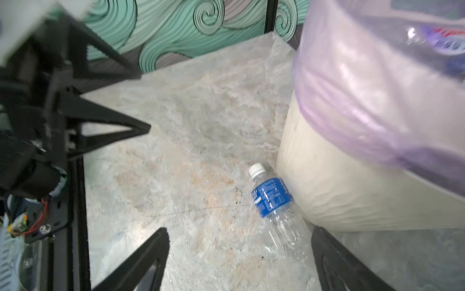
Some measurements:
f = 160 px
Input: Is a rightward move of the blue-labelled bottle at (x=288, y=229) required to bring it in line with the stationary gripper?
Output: No
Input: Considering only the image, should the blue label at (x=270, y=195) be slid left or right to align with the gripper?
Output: Left
